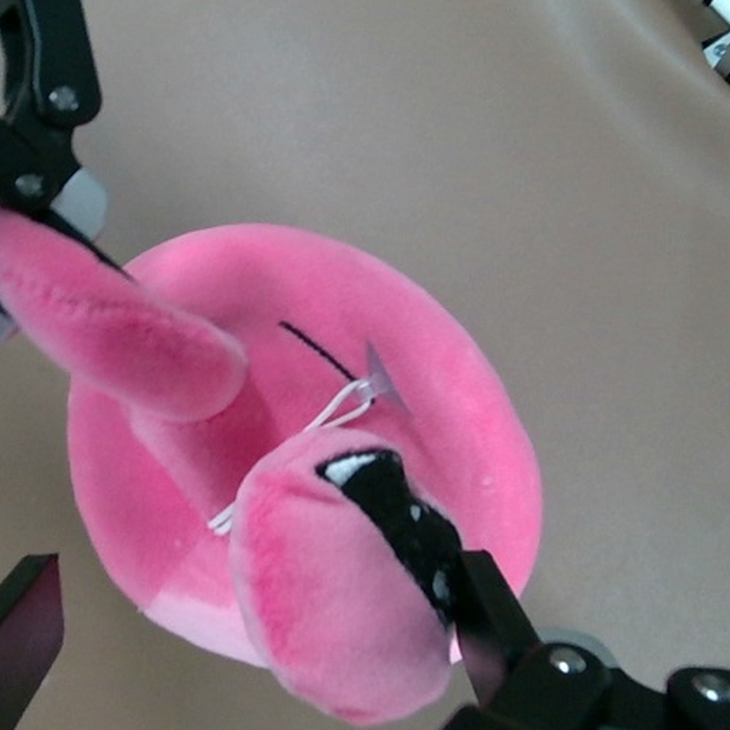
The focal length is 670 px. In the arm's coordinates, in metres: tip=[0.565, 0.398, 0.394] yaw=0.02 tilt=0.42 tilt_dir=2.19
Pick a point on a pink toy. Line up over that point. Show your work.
Pink toy: at (262, 526)
Going straight down, the gripper lands at: (259, 561)
Gap right in the picture: about 0.008 m
Gap up in the picture: about 0.010 m
Picture right, in the arm's axes = (cos(yaw), sin(yaw)) = (cos(0.02), sin(0.02)) = (1.000, 0.020)
Picture up, in the arm's axes = (-sin(yaw), cos(yaw)) = (-0.020, 1.000)
Move = gap right * picture right + gap up * picture up = 0.008 * (1.000, 0.020) + 0.010 * (-0.020, 1.000) = (0.008, 0.010) m
Target = tip + move = (0.565, 0.398) + (0.008, 0.010) = (0.573, 0.408) m
Distance to move = sqrt(0.008^2 + 0.010^2) = 0.013 m
Lined up to begin with (within 0.02 m)? 0.013 < 0.02, so yes
